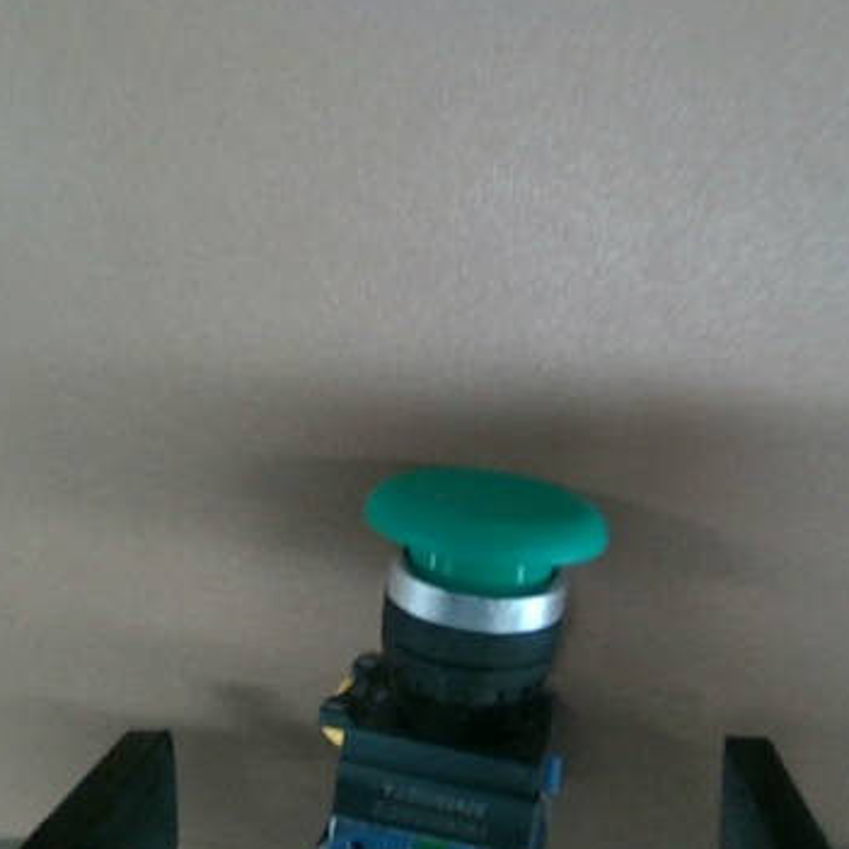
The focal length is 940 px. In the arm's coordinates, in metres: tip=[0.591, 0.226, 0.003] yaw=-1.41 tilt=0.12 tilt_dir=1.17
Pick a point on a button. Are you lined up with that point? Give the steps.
Button: at (468, 683)
Going straight down, the gripper lands at: (457, 760)
Gap right in the picture ≈ 0.005 m
Gap up in the picture ≈ 0.018 m
Picture right, in the arm's axes = (cos(yaw), sin(yaw)) = (cos(-1.41), sin(-1.41)) = (0.160, -0.987)
Picture up, in the arm's axes = (-sin(yaw), cos(yaw)) = (0.987, 0.160)
Move = gap right × picture right + gap up × picture up = 0.005 × (0.160, -0.987) + 0.018 × (0.987, 0.160) = (0.019, -0.002) m
Target = tip + move = (0.591, 0.226) + (0.019, -0.002) = (0.610, 0.224) m
Length of the move = √(0.019² + (-0.002)²) = 0.019 m
Lined up (within 0.02 m)? 0.019 < 0.02, so yes
